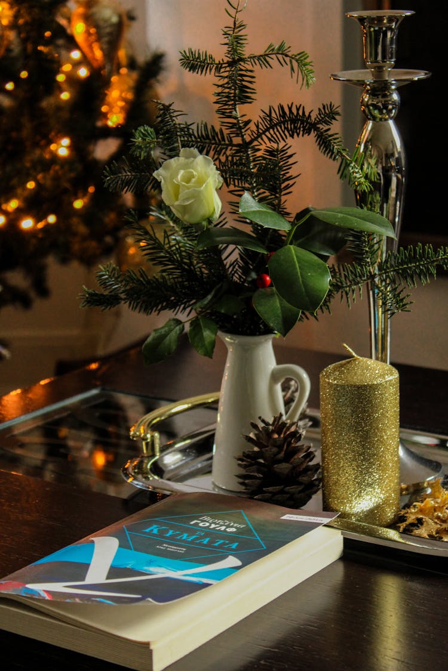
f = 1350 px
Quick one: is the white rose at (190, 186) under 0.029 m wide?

no

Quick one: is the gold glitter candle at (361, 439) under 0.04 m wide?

no

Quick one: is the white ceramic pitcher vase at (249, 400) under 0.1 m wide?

yes

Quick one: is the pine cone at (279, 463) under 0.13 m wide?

yes

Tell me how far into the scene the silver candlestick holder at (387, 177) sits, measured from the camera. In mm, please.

1188 mm

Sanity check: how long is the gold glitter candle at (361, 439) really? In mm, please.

147 mm

